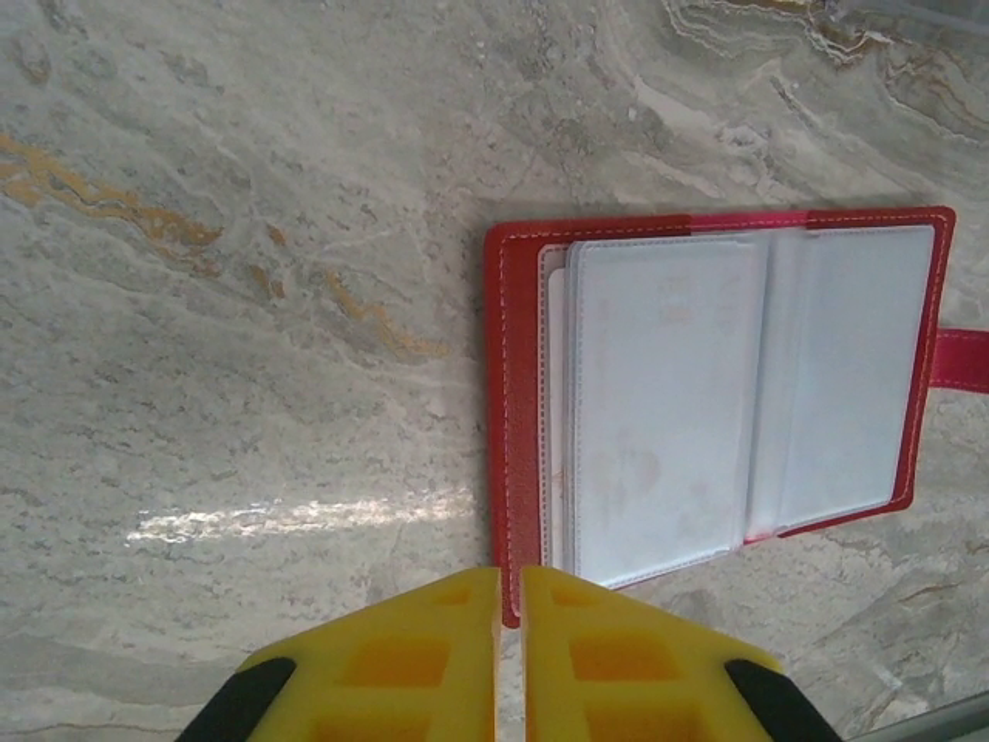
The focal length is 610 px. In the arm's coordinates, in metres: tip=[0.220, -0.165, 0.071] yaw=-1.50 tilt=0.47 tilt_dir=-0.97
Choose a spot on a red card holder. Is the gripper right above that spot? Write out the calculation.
Red card holder: pixel (949, 354)
Going straight down, the gripper lands at: (411, 468)
Offset right in the picture: about 0.189 m
Offset up in the picture: about 0.014 m
Picture right, in the arm's axes = (cos(yaw), sin(yaw)) = (cos(-1.50), sin(-1.50)) = (0.071, -0.997)
Picture up, in the arm's axes = (-sin(yaw), cos(yaw)) = (0.997, 0.071)
Move = offset right * picture right + offset up * picture up = 0.189 * (0.071, -0.997) + 0.014 * (0.997, 0.071) = (0.027, -0.187) m
Goal = tip + move = (0.220, -0.165) + (0.027, -0.187) = (0.247, -0.352) m
Distance to move = sqrt(0.027^2 + (-0.187)^2) = 0.189 m
Lined up (within 0.02 m)? 0.189 >= 0.02, so no
